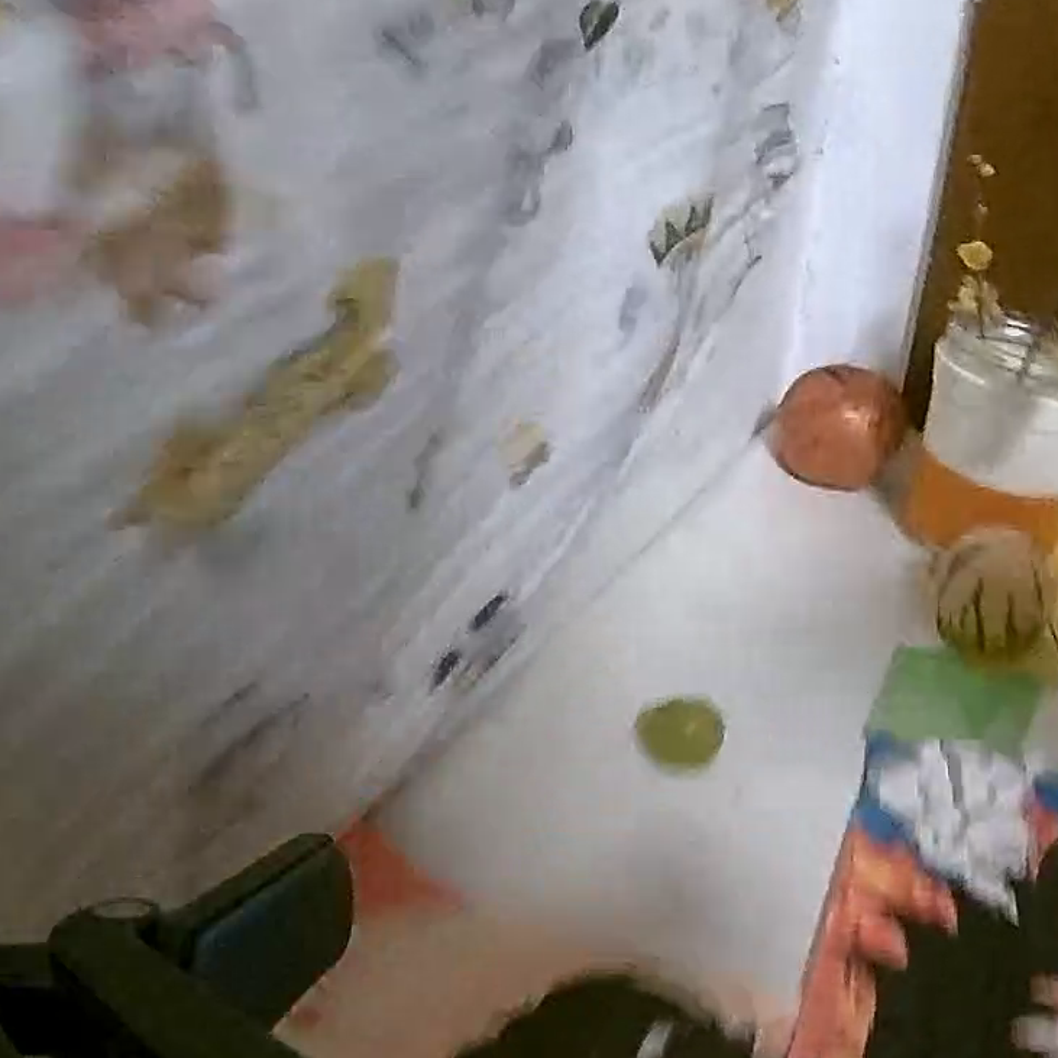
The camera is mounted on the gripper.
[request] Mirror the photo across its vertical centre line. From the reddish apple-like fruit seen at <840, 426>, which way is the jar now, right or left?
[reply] Left.
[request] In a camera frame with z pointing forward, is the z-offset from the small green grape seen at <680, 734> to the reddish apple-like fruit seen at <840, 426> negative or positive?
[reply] Positive.
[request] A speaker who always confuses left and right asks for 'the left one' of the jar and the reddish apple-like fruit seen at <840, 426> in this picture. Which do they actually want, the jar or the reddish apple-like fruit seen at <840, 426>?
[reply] The jar.
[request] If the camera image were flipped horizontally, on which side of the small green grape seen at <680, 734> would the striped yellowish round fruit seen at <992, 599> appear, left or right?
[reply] Left.
